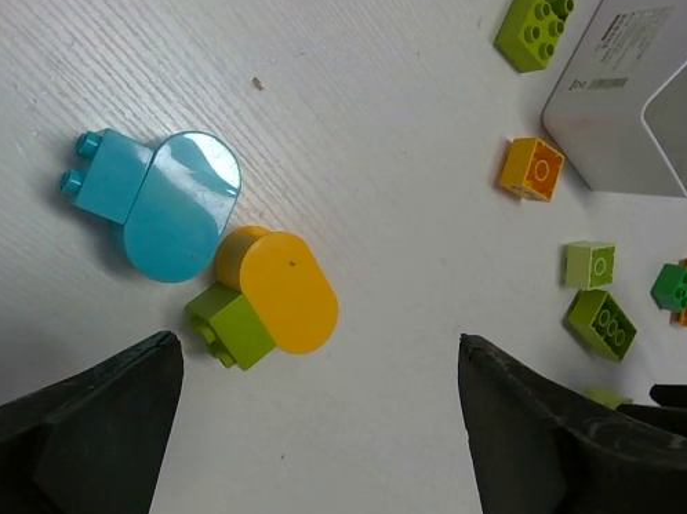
How much jaw opening does the small lime brick at (588, 259) require? Report lengths in cm. Tell me briefly. Answer: My estimate is 4cm.
Which of the green brick at (530, 32) and the small lime brick at (588, 259) is at the greater distance from the camera? Tell me briefly. Answer: The small lime brick is deeper.
Roughly how far is the small lime brick at (588, 259) from the green brick at (530, 32) in the actual scene? Report lengths in cm. Tell me briefly. Answer: roughly 16cm
